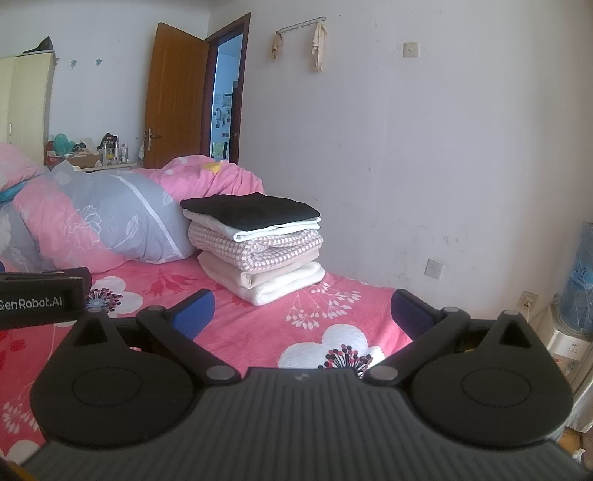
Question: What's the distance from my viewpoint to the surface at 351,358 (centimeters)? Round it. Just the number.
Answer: 49

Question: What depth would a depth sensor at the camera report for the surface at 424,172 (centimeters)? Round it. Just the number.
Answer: 129

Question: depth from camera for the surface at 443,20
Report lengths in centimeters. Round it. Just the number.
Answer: 97

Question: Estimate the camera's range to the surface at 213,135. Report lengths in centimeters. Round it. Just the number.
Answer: 286

